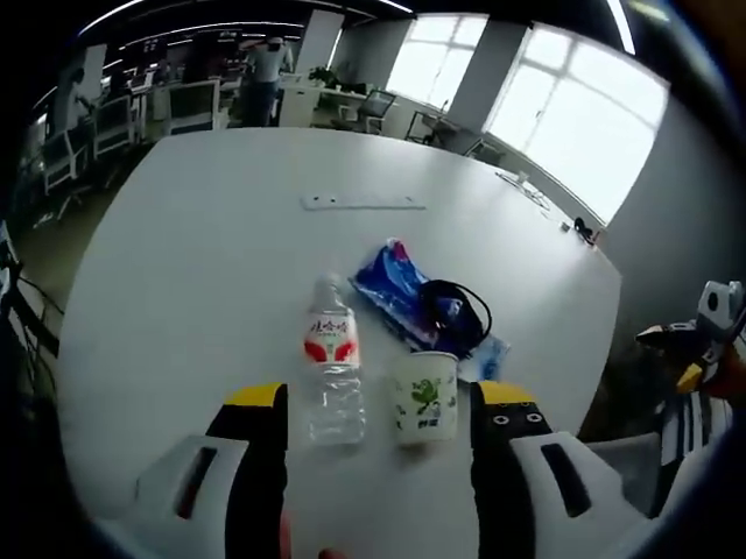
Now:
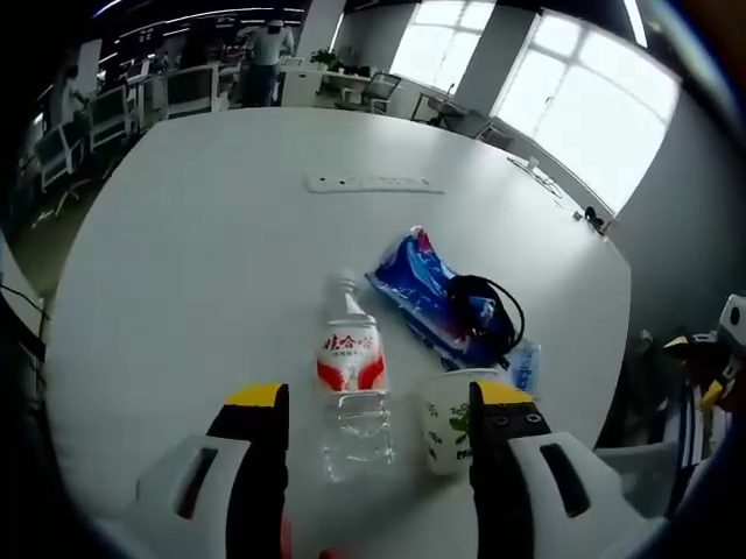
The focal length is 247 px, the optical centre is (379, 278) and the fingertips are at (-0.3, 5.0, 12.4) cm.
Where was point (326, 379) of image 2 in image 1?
[311, 353]
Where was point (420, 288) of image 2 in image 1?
[394, 290]
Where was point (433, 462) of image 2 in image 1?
[399, 433]
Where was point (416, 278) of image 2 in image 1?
[391, 282]
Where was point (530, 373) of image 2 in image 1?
[497, 366]
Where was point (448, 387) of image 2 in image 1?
[411, 367]
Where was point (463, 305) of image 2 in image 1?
[431, 305]
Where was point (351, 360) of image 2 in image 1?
[330, 340]
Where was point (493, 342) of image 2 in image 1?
[461, 338]
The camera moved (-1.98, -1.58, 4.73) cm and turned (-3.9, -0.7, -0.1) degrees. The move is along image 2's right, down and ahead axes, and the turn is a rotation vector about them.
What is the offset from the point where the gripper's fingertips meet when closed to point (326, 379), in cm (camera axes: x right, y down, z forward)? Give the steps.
In image 1: (311, 353)
Lens distortion: small
Without the rotation = (311, 353) rotated by (3.9, 0.7, 0.1) degrees = (315, 335)
Disparity in y = 335 - 379 = -44 px
Pixels from centre = 335 - 278 = 57 px
Depth = (focal length * move down - pixels from centre * move ahead) / disparity = (247 * (-1.58) - 57 * 4.73) / (-44) = (-390.26 - 269.61) / (-44) = -659.87 / (-44) = 15.0 cm
Right of the camera: about -3.5 cm
Down from the camera: about 6.6 cm
Offset = (right, down, depth) - fingertips = (-3.5, 6.6, 15.0) - (-0.3, 5.0, 12.4) = (-3.2, 1.6, 2.6) cm
If I closed now, would that point be between the fingertips? no
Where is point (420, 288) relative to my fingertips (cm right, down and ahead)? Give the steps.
In image 1: (394, 290)
Lens distortion: small
Without the rotation = (394, 290) rotated by (3.9, 0.7, 0.1) degrees = (397, 273)
Disparity in x = 397 - 420 = -23 px
Pixels from centre = 397 - 379 = 18 px
Depth = (focal length * move right - pixels from centre * move ahead) / disparity = (247 * (-1.98) - 18 * 4.73) / (-23) = (-489.06 - 85.14) / (-23) = -574.2 / (-23) = 25.0 cm
Right of the camera = (x - centre x) * depth / focal length = (420 - 379) * 25.0 / 247 = 4.1 cm
Down from the camera = (y - centre y) * depth / focal length = (288 - 278) * 25.0 / 247 = 1.0 cm
Offset = (right, down, depth) - fingertips = (4.1, 1.0, 25.0) - (-0.3, 5.0, 12.4) = (4.4, -4.0, 12.6) cm
If I closed now, would that point be between the fingertips? no
